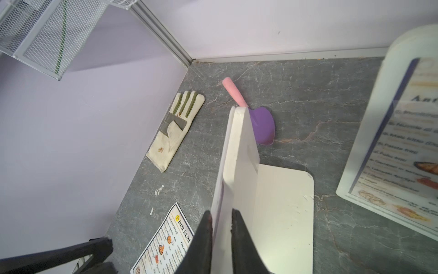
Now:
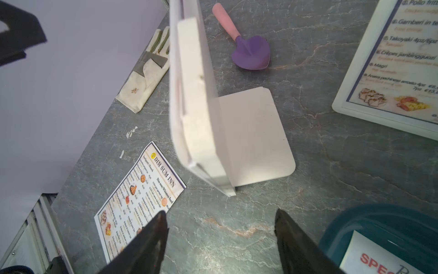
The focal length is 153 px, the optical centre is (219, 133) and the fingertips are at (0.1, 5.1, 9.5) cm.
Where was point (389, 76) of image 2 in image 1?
[381, 190]
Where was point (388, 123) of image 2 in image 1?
[396, 220]
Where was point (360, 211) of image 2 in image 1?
out of view
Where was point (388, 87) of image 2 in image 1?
[384, 196]
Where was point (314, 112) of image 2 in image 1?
[320, 194]
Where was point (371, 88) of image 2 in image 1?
[368, 191]
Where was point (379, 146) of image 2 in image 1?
[389, 242]
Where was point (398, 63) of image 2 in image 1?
[386, 185]
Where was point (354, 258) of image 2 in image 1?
out of view
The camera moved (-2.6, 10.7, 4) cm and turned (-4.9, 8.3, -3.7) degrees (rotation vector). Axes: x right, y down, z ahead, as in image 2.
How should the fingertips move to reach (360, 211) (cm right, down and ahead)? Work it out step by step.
Match in image 1: out of view, so can't triangulate
Depth ≈ 17.1 cm
Right of the camera ≈ 15.7 cm
Down from the camera ≈ 8.2 cm
Offset = (right, down, depth) - fingertips = (15.7, 8.2, 17.1) - (0.1, 5.1, 9.5) = (15.6, 3.1, 7.6) cm
Between the fingers? no
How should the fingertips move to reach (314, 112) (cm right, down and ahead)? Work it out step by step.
Match in image 1: (320, 194)
Lens distortion: small, but non-square pixels can throw off triangulation
Depth ≈ 23.3 cm
Right of the camera ≈ 14.3 cm
Down from the camera ≈ -2.9 cm
Offset = (right, down, depth) - fingertips = (14.3, -2.9, 23.3) - (0.1, 5.1, 9.5) = (14.2, -8.0, 13.8) cm
Between the fingers? no
